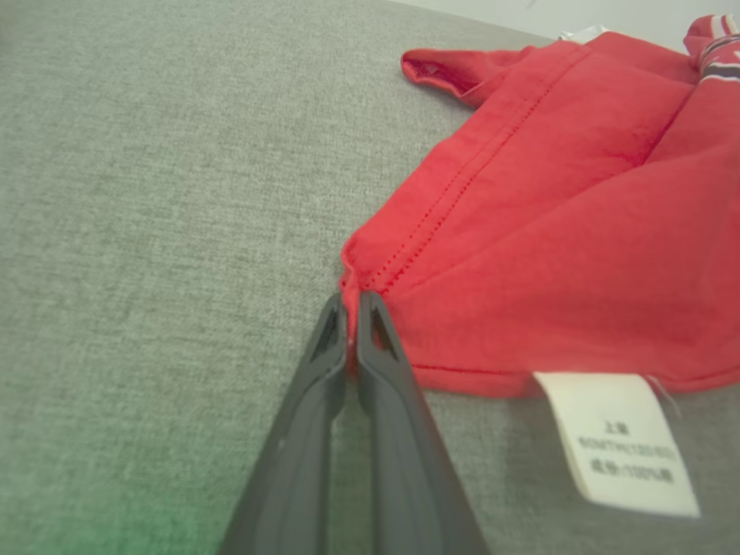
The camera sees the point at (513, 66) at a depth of 175 mm.
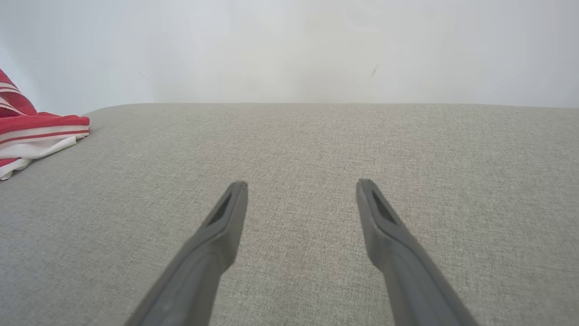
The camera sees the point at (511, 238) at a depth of 144 mm.
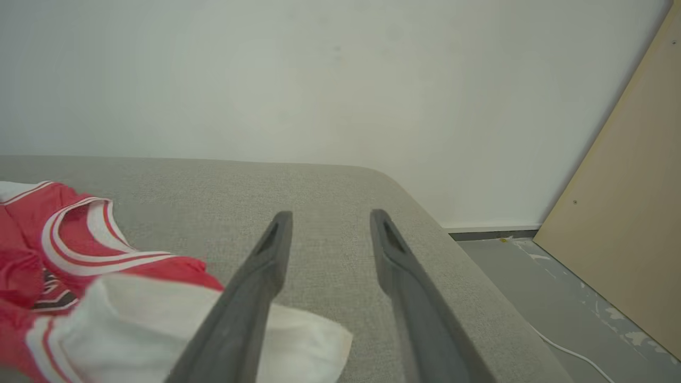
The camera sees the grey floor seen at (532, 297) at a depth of 894 mm.
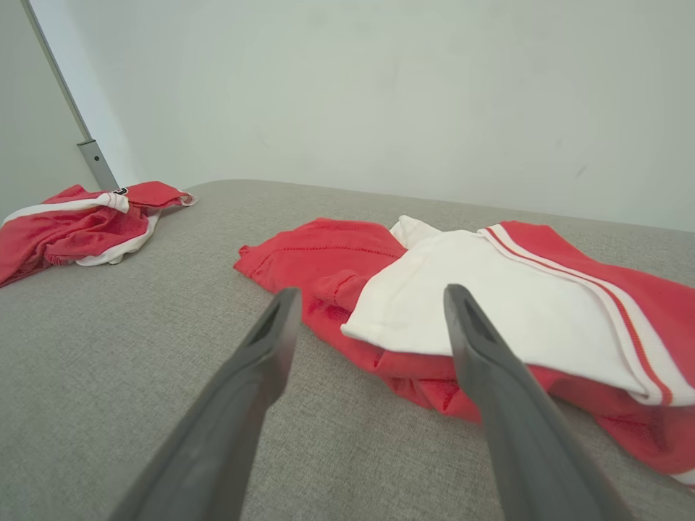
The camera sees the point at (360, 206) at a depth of 406 mm.
